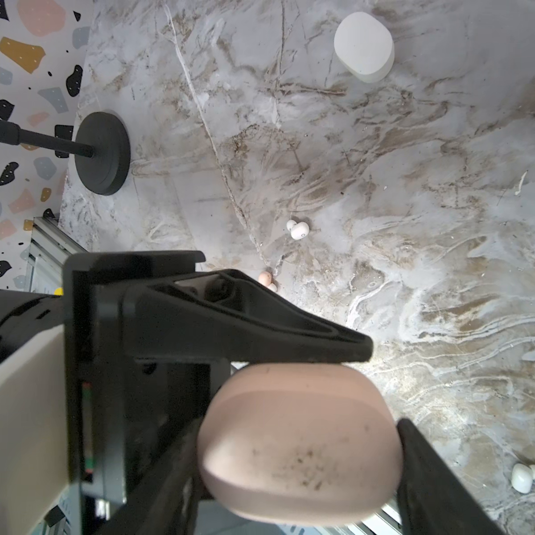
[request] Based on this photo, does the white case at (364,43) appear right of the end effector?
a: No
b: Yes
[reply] b
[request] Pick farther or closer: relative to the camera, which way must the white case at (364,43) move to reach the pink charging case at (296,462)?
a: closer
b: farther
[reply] a
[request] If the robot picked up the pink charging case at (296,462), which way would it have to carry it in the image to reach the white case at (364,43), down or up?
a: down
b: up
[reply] b
